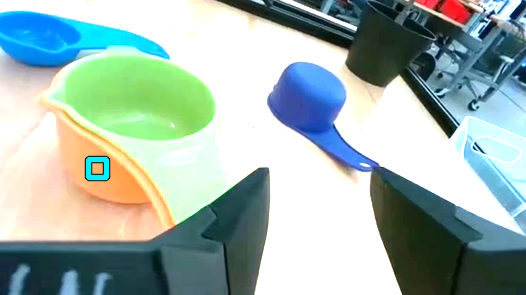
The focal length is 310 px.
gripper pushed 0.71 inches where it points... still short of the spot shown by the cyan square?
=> yep
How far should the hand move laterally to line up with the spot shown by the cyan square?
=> left by 4.0 inches
